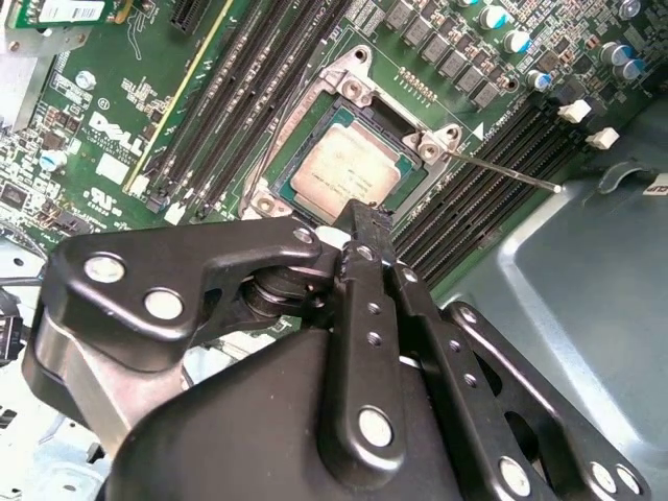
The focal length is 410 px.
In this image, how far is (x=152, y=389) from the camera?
6.6 centimetres

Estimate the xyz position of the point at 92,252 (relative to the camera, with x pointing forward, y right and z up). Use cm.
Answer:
(7.1, -4.2, -0.1)

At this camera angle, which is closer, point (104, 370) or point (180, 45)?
point (104, 370)

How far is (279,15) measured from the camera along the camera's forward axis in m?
0.17

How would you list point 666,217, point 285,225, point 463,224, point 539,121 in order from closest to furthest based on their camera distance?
point 285,225 < point 666,217 < point 539,121 < point 463,224

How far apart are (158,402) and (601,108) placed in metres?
0.21

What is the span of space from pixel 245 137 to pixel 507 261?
14.8cm

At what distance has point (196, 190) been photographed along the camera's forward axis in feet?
0.68

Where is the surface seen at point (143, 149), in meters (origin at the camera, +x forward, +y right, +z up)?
(0.201, -0.093, 0.048)

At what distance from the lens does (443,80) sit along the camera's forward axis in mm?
184

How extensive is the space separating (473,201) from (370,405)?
16.6 cm

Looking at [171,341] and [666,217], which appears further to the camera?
[666,217]

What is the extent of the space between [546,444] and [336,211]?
0.458 feet

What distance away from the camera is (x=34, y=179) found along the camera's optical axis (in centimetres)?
20.8

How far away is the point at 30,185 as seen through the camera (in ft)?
0.69

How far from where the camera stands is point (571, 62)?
0.18m

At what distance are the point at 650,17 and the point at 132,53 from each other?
0.728 ft

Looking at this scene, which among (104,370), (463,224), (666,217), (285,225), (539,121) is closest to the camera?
(104,370)

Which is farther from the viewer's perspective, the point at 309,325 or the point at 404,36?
the point at 404,36

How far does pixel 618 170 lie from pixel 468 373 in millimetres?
152

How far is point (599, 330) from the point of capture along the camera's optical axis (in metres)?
0.16

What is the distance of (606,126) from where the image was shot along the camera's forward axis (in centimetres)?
18.1

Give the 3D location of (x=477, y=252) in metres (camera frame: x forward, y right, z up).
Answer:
(0.227, 0.080, -0.002)
